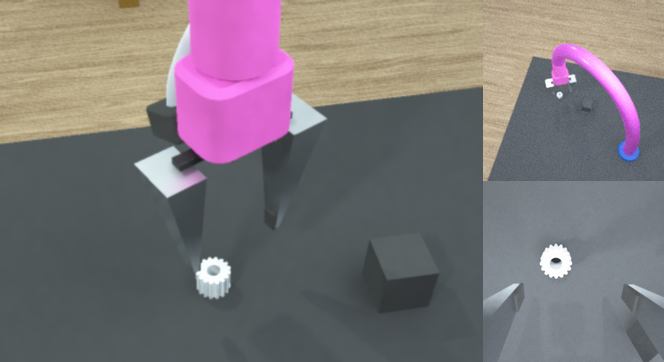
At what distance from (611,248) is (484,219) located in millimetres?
120

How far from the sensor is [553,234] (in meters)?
0.127

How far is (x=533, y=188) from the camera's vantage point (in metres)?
0.111

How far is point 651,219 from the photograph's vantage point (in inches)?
5.21

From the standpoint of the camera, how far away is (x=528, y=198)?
0.113 meters

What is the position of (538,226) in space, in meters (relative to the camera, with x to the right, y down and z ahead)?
(-0.032, -0.041, 0.123)

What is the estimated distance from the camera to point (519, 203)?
114 millimetres

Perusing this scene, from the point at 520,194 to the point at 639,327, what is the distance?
18.7 cm

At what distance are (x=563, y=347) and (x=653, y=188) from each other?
0.650 ft

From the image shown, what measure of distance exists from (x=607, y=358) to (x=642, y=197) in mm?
202

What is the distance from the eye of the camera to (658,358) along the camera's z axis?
0.463ft

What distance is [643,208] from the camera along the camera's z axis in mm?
128

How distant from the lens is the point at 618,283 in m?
0.154

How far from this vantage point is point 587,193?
11.8cm

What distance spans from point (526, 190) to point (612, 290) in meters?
0.129

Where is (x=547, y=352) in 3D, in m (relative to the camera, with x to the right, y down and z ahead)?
(-0.036, 0.112, 0.184)

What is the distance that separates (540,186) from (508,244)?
58 millimetres

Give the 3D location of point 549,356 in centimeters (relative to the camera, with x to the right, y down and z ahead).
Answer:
(-3.4, 11.9, 18.7)
